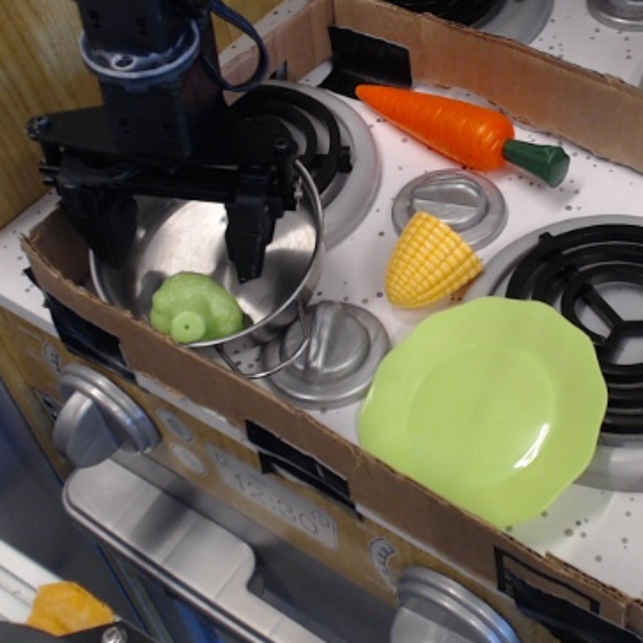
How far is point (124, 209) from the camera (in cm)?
44.3
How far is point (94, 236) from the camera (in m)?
0.425
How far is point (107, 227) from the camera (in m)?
0.426
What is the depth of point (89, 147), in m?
0.396
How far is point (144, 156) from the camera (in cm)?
39.3
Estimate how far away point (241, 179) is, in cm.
40.4
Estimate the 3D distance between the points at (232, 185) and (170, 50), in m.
0.067
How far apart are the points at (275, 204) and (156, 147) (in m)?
0.050
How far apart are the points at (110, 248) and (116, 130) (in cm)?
6.7
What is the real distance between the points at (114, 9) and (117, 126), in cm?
5.2
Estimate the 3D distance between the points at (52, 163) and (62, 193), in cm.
1.4
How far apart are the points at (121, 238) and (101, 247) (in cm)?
1.3
